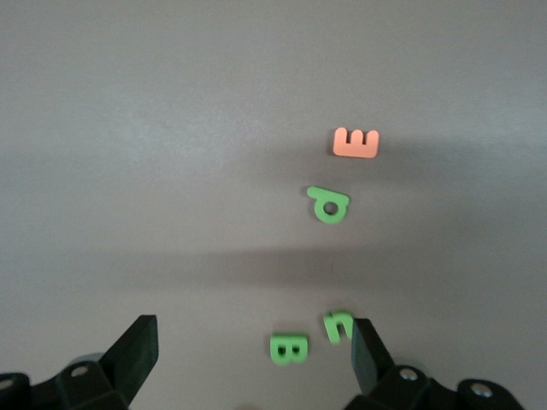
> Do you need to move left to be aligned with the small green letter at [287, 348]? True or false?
false
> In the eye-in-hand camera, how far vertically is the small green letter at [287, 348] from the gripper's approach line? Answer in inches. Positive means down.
2.5
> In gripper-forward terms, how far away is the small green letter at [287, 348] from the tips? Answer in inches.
4.2
